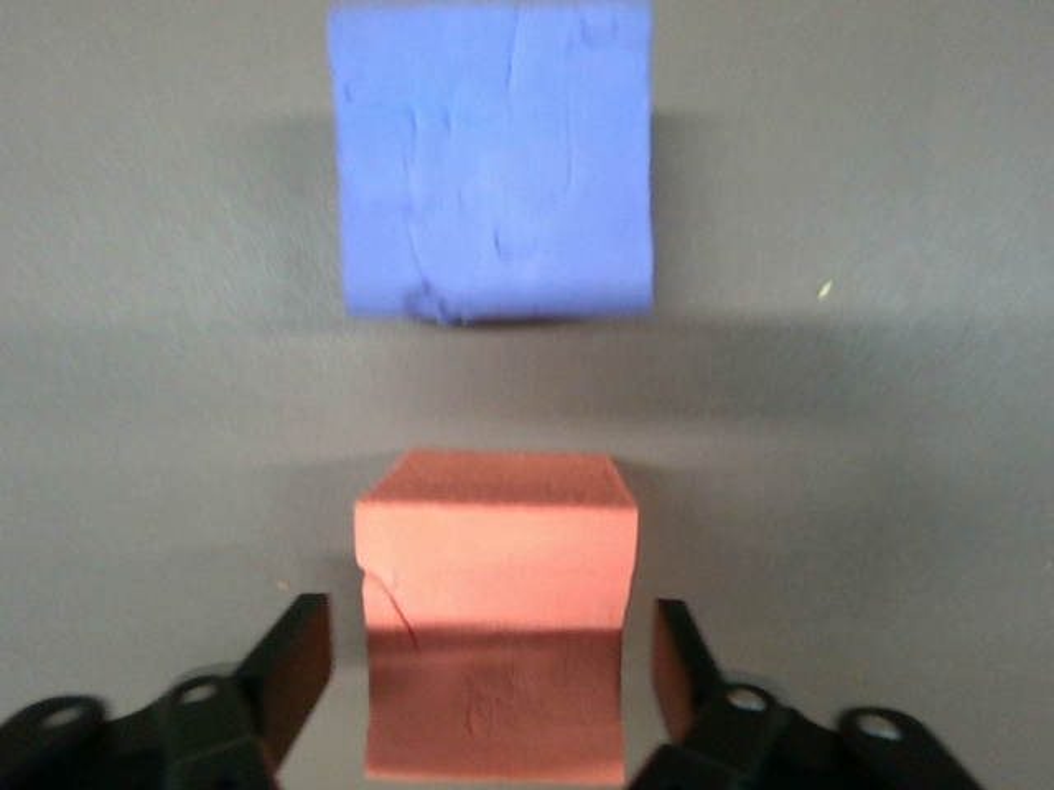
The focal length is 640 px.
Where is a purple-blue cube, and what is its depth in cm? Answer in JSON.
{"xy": [496, 122], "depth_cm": 11.9}
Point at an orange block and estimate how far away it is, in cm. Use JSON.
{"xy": [496, 555], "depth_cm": 12.9}
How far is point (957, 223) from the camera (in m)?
0.181
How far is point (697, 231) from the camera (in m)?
0.181
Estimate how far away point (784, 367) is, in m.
0.186
